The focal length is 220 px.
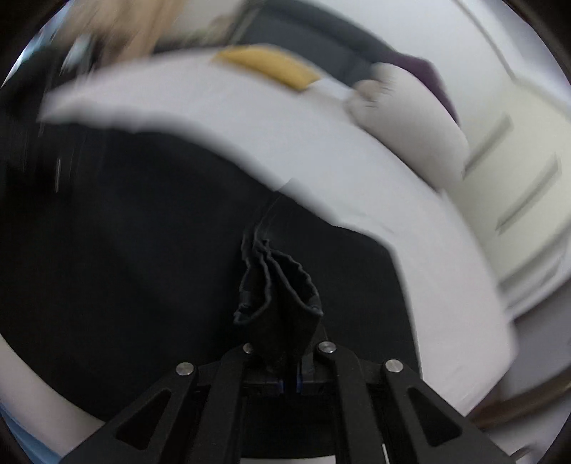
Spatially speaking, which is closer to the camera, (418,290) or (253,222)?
(253,222)

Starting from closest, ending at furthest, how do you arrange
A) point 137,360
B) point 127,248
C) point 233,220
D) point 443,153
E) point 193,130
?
1. point 137,360
2. point 127,248
3. point 233,220
4. point 193,130
5. point 443,153

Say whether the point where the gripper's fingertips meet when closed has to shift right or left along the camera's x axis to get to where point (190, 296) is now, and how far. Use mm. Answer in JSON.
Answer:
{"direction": "left", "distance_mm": 65}

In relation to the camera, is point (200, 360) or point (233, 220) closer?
point (200, 360)

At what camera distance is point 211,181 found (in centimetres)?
19.5

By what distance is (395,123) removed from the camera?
2.169ft

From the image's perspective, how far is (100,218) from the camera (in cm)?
12.3

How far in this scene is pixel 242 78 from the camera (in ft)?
1.677

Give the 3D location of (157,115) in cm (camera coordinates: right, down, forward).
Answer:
(-19.6, -19.5, 24.3)

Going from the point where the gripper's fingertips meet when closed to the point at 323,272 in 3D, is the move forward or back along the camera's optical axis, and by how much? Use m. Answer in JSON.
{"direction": "forward", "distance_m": 0.066}

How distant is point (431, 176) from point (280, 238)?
903 millimetres

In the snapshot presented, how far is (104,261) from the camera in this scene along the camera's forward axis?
110 millimetres

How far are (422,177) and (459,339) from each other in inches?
29.78

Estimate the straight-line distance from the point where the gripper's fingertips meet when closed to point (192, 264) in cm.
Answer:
7.3

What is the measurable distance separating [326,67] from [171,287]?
170.0cm

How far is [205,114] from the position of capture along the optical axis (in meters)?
0.296

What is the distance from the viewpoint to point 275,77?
63.1 cm

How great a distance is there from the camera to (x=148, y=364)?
0.094 meters

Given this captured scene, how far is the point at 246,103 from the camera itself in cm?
39.1

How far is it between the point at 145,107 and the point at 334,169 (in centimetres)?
34.4

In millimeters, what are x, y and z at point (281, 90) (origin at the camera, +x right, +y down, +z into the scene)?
(-20, -493, 573)

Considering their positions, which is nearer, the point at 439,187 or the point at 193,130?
the point at 193,130

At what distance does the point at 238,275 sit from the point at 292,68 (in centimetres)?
85.4

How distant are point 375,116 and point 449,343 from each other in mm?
771

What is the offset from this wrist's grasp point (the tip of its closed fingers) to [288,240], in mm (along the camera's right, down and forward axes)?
(0, -40, 69)

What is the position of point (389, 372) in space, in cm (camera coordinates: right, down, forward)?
(3.7, 4.7, 6.4)

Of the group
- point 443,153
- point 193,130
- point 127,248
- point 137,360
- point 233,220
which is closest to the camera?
point 137,360
